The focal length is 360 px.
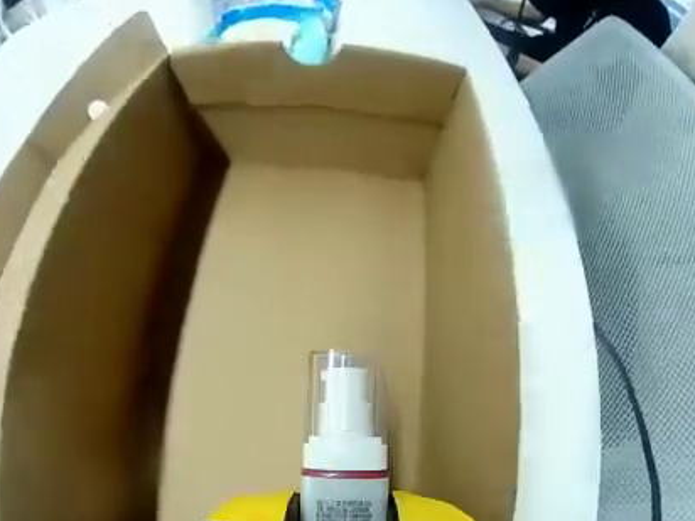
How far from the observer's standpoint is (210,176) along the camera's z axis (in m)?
0.22

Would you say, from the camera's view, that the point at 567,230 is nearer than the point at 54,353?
No

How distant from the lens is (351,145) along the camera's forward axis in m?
0.21

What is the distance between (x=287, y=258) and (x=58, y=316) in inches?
4.82

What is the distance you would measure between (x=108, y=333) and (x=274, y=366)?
81 mm

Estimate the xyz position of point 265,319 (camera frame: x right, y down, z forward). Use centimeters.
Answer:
(-4.2, 2.9, 17.6)

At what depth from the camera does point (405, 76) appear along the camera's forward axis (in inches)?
6.38

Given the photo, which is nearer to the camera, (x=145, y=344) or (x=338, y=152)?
(x=145, y=344)

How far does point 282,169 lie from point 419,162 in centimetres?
8.7

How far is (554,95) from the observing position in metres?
0.30

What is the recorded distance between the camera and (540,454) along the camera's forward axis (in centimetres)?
15.6

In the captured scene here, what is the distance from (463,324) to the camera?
0.13 m

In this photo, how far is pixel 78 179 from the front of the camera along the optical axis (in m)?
0.10

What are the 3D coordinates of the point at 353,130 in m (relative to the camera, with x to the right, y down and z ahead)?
(0.003, -0.076, 0.199)

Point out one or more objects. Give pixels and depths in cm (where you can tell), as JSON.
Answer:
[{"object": "open brown cardboard shoe box", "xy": [463, 279], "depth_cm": 14.1}, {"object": "white round table", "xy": [555, 312], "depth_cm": 19.9}, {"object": "blue soft wipes pack", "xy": [285, 9]}]

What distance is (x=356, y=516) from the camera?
0.08m

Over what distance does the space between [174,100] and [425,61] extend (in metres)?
0.13

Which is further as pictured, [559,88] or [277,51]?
[559,88]
